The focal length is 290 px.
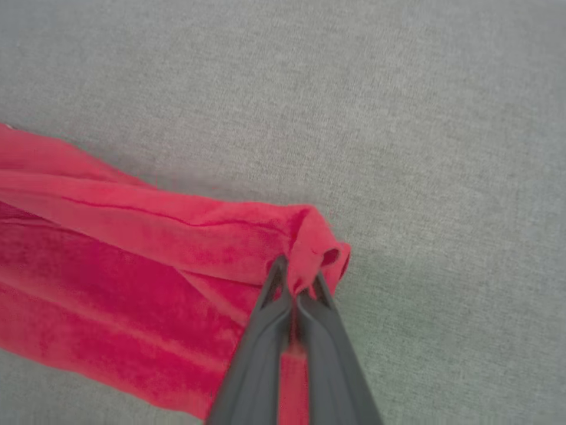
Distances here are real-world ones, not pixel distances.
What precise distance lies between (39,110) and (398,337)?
11.35 inches

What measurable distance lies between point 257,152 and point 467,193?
0.443 feet

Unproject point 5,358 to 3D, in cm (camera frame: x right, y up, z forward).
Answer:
(-17.9, -9.4, 18.1)

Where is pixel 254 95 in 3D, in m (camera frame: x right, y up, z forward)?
(-0.019, 0.081, 0.202)

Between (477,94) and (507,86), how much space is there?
0.085ft

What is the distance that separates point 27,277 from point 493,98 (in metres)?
0.323

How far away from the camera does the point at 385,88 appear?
0.201m

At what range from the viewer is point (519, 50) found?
0.215 meters

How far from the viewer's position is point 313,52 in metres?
0.212

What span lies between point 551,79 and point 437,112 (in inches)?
3.94

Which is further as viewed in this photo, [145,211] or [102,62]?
[102,62]

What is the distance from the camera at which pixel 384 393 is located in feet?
0.515

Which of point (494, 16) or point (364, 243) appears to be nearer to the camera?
point (364, 243)

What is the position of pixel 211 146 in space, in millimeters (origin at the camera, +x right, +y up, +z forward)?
(-47, 44, 193)

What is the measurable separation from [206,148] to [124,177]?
0.055 metres

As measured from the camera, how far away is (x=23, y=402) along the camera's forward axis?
6.97 inches

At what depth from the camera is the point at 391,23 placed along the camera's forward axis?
0.728 ft

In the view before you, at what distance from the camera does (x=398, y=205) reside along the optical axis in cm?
17.8

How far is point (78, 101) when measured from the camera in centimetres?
20.9

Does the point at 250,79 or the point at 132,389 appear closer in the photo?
the point at 132,389

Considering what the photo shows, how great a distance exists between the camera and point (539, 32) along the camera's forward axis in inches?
8.77
